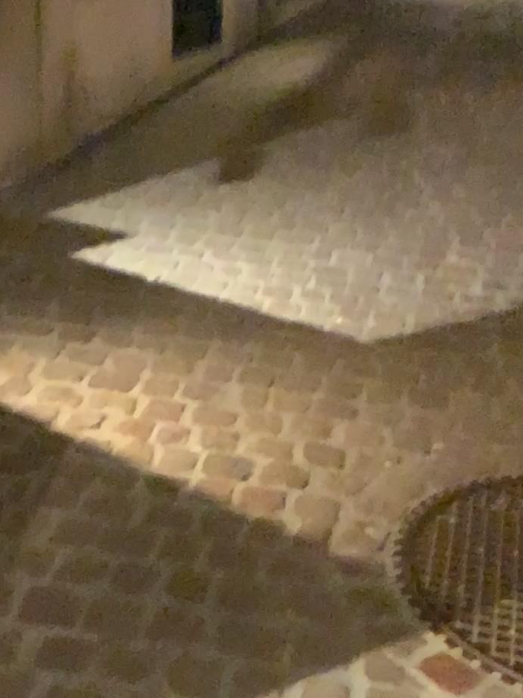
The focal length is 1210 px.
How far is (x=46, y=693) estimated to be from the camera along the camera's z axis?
5.97 feet

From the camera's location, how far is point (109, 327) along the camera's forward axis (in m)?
3.06

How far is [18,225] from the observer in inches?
147

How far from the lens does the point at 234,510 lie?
90.7 inches

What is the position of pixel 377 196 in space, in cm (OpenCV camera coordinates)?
(38, -49, 398)

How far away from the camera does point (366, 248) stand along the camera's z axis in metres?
3.69

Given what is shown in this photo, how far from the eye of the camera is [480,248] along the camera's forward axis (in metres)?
3.71

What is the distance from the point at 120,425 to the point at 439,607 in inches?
33.1

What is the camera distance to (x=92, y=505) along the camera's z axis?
7.51 ft

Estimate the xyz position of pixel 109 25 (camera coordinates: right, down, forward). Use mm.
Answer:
(-580, -1228, 4665)

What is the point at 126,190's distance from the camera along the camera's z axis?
13.2ft

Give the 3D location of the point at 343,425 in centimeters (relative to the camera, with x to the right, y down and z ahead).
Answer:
(18, 17, 265)

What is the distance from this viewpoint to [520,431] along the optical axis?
8.75ft
